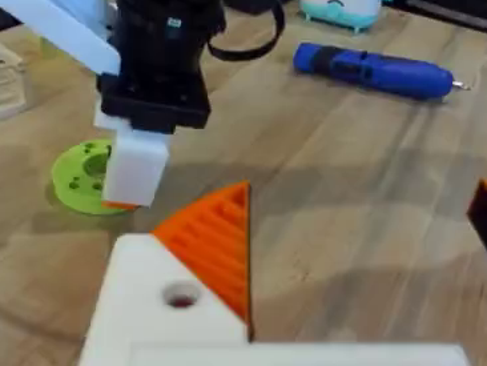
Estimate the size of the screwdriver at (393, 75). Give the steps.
Actual size ≈ 24.2 cm
Edge pixels: (294, 59), (468, 88)
Size in the image = sqrt((468 - 294)^2 + (88 - 59)^2) = 176 px
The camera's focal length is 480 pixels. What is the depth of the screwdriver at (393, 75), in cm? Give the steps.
Depth = focal length * actual size / size in the image = 480 * 24.2 / 176 = 66.0 cm
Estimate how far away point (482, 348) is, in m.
0.34
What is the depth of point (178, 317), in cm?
12.7
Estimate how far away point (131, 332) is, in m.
0.12
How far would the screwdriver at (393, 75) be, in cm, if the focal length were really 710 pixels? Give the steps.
Depth = focal length * actual size / size in the image = 710 * 24.2 / 176 = 97.6 cm
